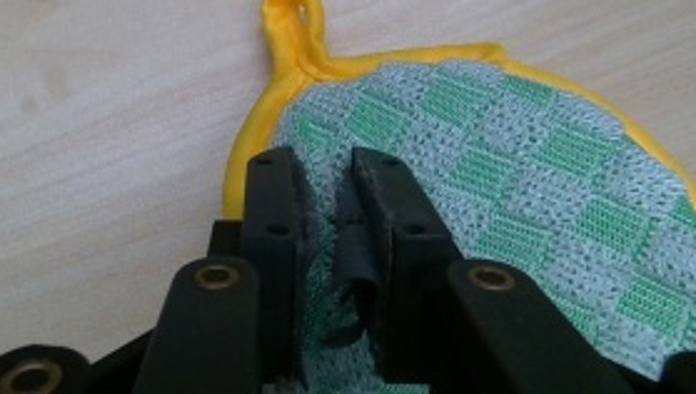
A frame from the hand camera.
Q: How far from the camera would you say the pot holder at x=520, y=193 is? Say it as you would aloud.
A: Four inches
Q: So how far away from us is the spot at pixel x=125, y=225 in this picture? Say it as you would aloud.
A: Five inches
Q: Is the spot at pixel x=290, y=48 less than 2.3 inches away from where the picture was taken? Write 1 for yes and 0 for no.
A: 0
